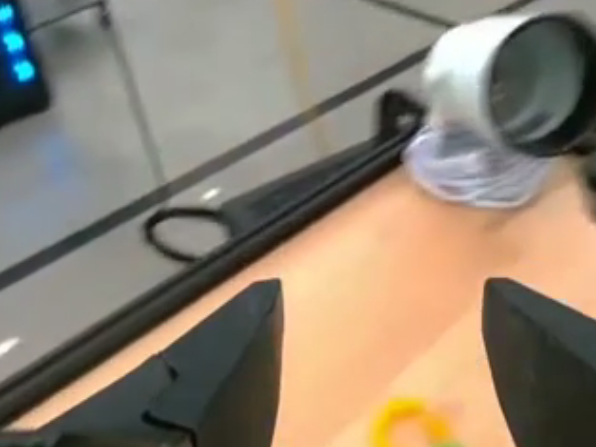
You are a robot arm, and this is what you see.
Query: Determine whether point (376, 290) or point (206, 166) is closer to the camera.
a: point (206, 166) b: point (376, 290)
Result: b
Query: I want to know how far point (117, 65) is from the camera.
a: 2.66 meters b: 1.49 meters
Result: a
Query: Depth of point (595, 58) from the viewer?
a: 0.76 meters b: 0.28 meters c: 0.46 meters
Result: c
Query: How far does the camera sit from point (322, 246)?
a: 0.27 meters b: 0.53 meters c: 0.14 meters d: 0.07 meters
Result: b
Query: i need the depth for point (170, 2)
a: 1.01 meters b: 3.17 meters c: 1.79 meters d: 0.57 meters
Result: b
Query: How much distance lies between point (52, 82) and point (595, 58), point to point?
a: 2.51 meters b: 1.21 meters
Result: a
